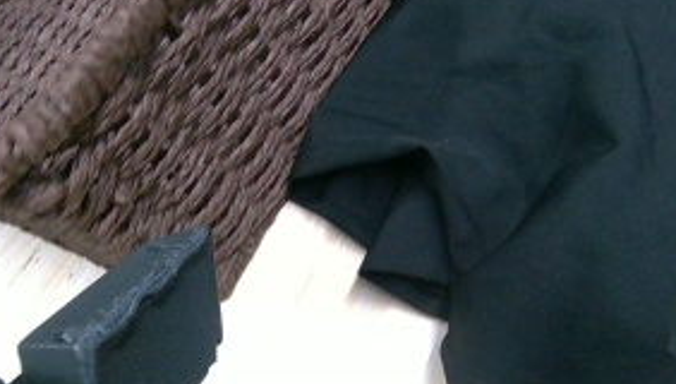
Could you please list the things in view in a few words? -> Brown woven item, dark cloth, pale surface, dark gripper finger
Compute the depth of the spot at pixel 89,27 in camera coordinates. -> about 0.338m
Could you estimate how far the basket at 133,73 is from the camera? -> about 0.149m
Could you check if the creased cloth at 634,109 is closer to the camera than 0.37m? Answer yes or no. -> yes
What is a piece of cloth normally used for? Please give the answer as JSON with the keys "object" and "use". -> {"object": "cloth", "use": "covering, wiping or making clothes"}
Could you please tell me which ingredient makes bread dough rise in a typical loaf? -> Yeast
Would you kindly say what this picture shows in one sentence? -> A brown woven item and a creased dark cloth lie on a pale surface, with a dark gripper finger at the lower left.
